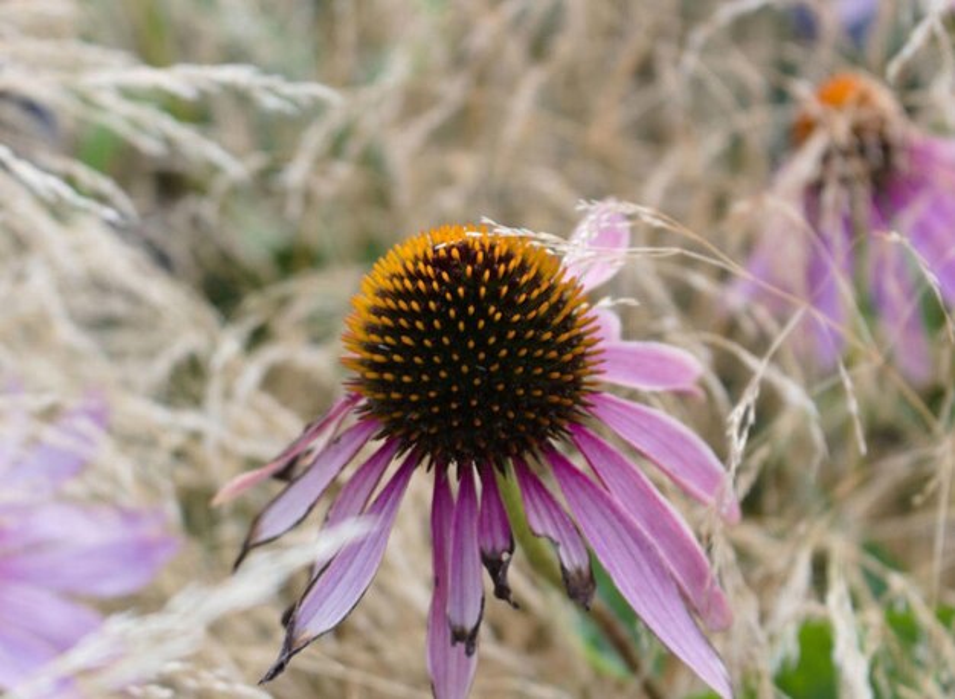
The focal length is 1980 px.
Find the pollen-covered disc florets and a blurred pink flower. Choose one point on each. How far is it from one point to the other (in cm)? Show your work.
Pollen-covered disc florets: at (472, 345), depth ≈ 26.7 cm
Blurred pink flower: at (861, 223), depth ≈ 41.6 cm
Offset across the image ≈ 8.5 cm
Depth offset = 41.6 - 26.7 = 14.9 cm
Straight-line distance = √(offset across the image² + depth offset²) = √(8.5² + 14.9²) = 17.2 cm
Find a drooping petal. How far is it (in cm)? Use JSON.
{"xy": [345, 576], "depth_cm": 25.3}
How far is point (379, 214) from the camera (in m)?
0.52
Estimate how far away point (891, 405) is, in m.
0.43
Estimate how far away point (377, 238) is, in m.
0.51
